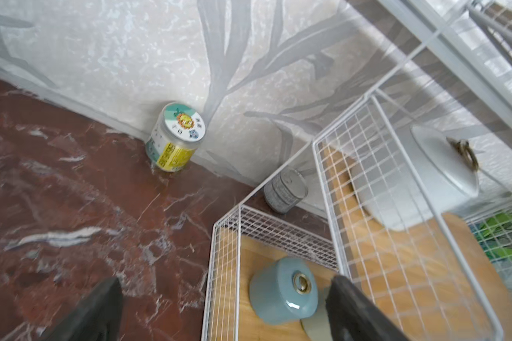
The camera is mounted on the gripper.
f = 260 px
How far would the fingers have to move in a straight line to touch the grey can seen at (x=286, y=190) in millimeters?
around 444 millimetres
What's the hand-relative offset to the blue-grey tea canister seen at (x=284, y=293) in millimeters?
right 80 millimetres, down 238 millimetres and forward 162 millimetres
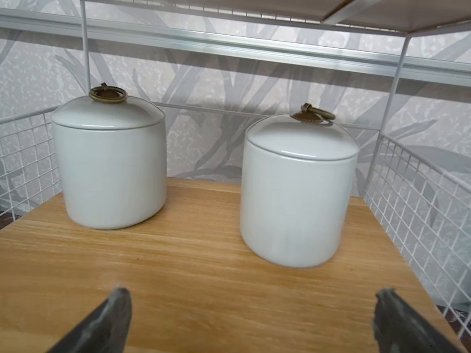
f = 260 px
How far would the fingers have to move in a straight line to touch the off-white ceramic canister seen at (x=109, y=128) in millimeters?
around 134 millimetres
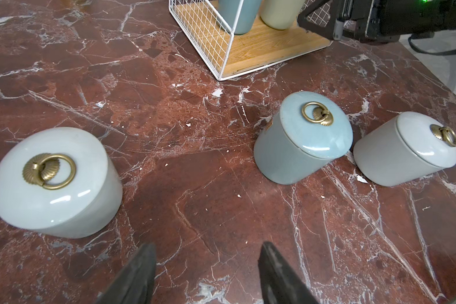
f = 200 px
How far would the fingers have to move in a straight line to touch the off-white canister seen at (x=405, y=150) in millimeters?
around 281 millimetres
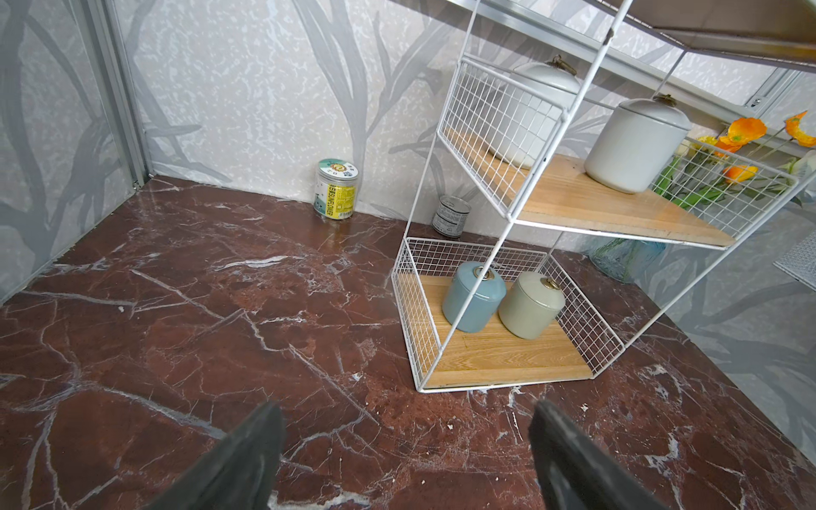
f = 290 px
How far would the fingers have to move in a straight line to touch the blue-grey canister seen at (x=491, y=291) in millimeters?
around 325 millimetres
